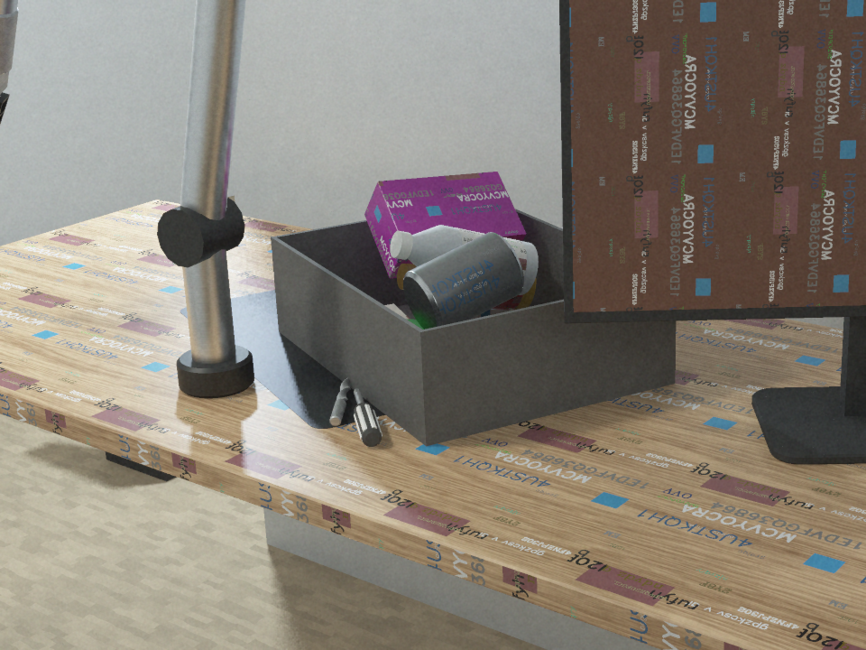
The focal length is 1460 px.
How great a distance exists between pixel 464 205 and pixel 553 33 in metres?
0.445

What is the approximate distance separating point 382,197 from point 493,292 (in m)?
0.243

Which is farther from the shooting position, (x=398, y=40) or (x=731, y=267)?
(x=398, y=40)

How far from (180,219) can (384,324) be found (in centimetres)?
24.6

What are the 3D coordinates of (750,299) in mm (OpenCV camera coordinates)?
(304, -25, 1398)

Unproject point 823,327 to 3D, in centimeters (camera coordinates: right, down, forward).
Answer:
(45.7, 0.3, 171.2)

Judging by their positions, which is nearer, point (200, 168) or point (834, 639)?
point (834, 639)

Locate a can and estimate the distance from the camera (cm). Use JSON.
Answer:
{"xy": [464, 282], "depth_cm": 150.6}

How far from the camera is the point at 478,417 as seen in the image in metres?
1.463

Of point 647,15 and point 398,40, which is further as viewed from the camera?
point 398,40

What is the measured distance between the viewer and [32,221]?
492.4cm

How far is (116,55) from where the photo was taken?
4.967 m

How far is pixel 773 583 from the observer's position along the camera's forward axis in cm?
116.6

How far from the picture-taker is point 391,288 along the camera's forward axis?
6.007 feet

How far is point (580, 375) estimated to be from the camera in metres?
1.507

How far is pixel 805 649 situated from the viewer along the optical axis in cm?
107.5

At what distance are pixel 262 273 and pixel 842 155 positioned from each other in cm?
90.7

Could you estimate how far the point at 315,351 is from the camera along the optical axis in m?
1.679
